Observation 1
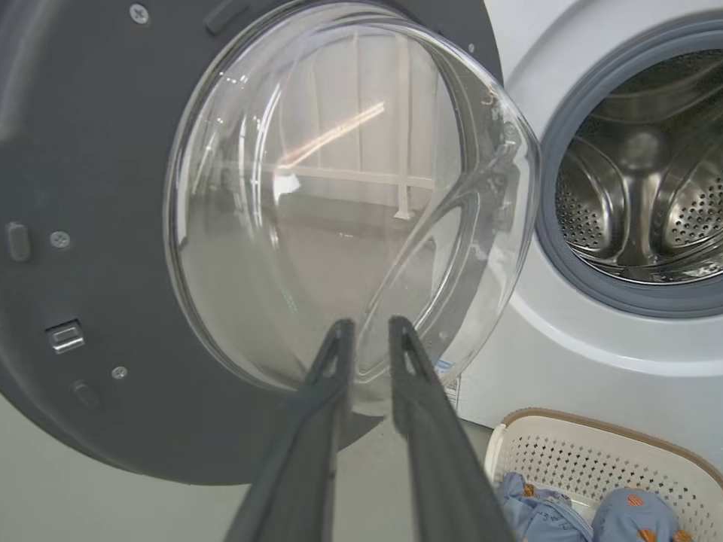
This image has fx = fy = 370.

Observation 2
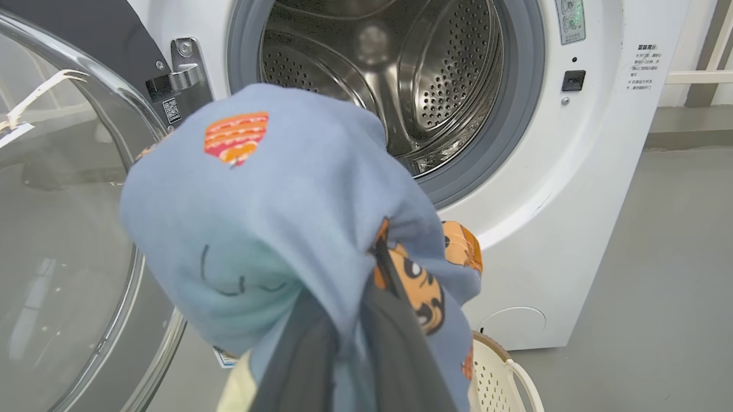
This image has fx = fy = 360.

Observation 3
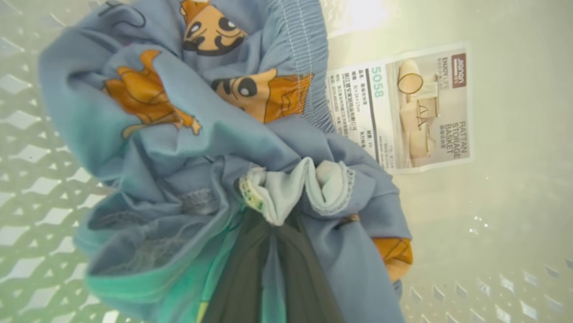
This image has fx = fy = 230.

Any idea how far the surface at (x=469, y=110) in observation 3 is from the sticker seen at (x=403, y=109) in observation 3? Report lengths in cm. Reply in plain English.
Straight-line distance, the surface at (x=469, y=110) in observation 3 to the sticker seen at (x=403, y=109) in observation 3: 3.1 cm.

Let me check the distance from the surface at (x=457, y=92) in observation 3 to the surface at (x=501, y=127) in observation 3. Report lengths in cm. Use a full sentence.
The estimated distance from the surface at (x=501, y=127) in observation 3 to the surface at (x=457, y=92) in observation 3 is 2.8 cm.

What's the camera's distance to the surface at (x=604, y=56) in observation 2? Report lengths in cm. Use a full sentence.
The camera is separated from the surface at (x=604, y=56) in observation 2 by 35.4 cm.

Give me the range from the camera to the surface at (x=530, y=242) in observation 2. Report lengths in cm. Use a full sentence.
The surface at (x=530, y=242) in observation 2 lies at roughly 47.3 cm from the camera.

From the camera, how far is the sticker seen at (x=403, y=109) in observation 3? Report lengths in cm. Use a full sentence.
The camera sees the sticker seen at (x=403, y=109) in observation 3 at a depth of 11.4 cm.

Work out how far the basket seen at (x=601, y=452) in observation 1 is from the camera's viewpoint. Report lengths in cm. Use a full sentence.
The camera is separated from the basket seen at (x=601, y=452) in observation 1 by 50.7 cm.

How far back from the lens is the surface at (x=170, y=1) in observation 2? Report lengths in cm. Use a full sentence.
The range from the camera to the surface at (x=170, y=1) in observation 2 is 30.9 cm.

